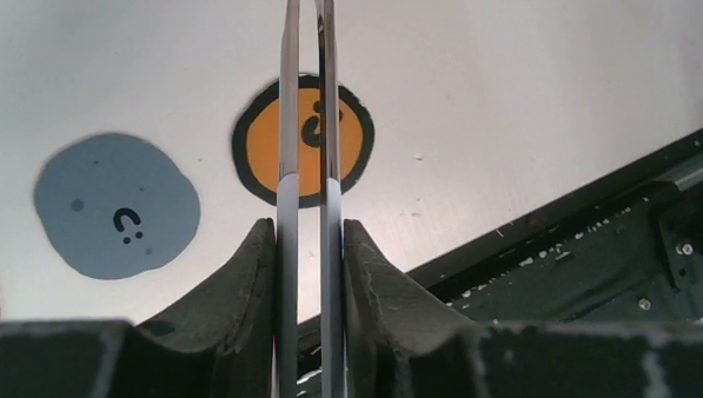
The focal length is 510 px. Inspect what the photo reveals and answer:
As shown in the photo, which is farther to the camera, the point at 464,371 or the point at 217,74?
the point at 217,74

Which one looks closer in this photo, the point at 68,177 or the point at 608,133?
the point at 68,177

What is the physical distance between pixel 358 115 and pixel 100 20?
0.163 metres

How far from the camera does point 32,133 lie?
267mm

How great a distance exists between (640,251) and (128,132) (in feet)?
1.263

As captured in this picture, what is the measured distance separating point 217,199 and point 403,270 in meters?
0.135

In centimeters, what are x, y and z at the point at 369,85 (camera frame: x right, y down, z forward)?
(1.1, -7.4, 32.7)

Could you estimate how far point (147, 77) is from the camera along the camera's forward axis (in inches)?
11.12

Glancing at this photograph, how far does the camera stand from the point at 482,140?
35.9cm

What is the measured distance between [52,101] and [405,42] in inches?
8.57

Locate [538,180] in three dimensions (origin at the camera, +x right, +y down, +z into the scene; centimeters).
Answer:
(13.6, -1.4, 37.9)

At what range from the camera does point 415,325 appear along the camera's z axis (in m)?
0.077

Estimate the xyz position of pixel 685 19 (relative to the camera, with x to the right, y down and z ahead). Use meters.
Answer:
(0.261, -0.141, 0.404)

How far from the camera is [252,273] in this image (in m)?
0.102

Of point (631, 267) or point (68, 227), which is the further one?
point (631, 267)

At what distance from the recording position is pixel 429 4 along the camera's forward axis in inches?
13.12

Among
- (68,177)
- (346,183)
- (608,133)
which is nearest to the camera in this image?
(68,177)

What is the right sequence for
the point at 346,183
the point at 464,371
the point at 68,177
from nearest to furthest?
the point at 464,371
the point at 68,177
the point at 346,183

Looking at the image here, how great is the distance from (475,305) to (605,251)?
0.117 m

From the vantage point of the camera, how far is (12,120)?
26.3 centimetres

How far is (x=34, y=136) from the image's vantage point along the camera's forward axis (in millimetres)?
267

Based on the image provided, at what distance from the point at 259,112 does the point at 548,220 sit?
0.750 ft

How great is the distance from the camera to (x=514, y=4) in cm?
35.4
